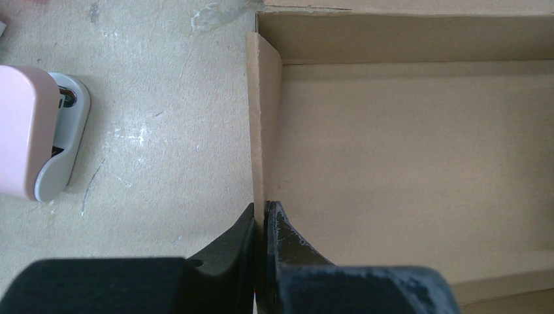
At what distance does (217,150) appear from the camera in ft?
0.568

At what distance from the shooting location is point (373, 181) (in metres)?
0.189

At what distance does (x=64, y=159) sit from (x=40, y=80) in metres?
0.045

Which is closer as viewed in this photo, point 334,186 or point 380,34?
point 380,34

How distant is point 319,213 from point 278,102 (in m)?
0.076

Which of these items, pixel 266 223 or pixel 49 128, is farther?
pixel 49 128

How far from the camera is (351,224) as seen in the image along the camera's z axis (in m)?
0.190

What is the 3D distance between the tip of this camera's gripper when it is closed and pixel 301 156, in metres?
0.046

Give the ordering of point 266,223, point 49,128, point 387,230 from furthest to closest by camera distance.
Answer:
point 387,230 > point 49,128 > point 266,223

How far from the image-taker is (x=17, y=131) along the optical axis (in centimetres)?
12.2

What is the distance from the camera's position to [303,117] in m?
0.177

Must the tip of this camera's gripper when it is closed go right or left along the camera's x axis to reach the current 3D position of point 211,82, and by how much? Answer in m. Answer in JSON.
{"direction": "left", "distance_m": 0.034}

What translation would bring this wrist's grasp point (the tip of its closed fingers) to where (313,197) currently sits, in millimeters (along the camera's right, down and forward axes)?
(29, 1, 35)

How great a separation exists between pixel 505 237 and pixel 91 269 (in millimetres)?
266

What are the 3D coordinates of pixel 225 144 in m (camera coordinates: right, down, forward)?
(-0.034, -0.009, 0.174)

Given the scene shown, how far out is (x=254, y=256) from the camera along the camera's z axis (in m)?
0.089

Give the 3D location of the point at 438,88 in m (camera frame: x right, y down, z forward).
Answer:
(0.107, -0.047, 0.190)

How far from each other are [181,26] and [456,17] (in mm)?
144

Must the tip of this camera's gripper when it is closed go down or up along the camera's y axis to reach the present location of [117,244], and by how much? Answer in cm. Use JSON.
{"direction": "down", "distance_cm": 2.8}

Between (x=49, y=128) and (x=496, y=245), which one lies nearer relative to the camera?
(x=49, y=128)

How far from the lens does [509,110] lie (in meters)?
0.200

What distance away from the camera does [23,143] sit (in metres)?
0.123

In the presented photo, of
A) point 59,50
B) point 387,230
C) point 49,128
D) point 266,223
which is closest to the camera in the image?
point 266,223

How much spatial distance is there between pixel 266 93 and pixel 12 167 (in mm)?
119

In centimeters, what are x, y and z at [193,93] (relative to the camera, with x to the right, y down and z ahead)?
(-5.2, -3.8, 16.8)

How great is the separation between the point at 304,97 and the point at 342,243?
10.0 centimetres

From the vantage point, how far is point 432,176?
0.642 feet
